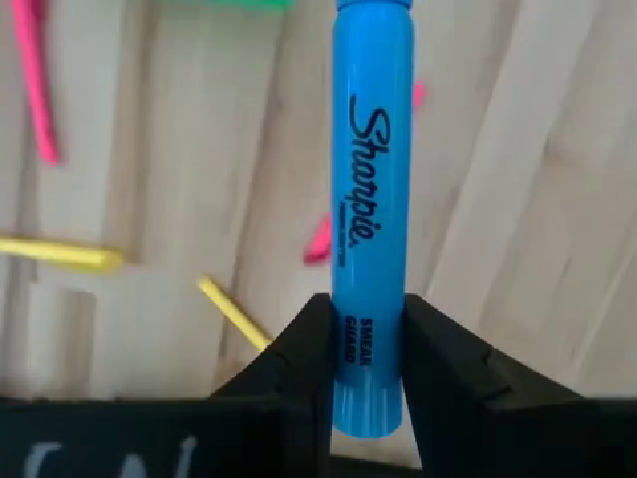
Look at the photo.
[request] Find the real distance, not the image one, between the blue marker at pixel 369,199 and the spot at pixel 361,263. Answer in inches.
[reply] 0.5
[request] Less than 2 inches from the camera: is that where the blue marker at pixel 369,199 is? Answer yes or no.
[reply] no
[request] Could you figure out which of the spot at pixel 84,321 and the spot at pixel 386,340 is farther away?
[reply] spot at pixel 84,321
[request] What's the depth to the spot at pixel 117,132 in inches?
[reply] 11.0
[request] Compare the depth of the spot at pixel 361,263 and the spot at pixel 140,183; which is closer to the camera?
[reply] spot at pixel 361,263
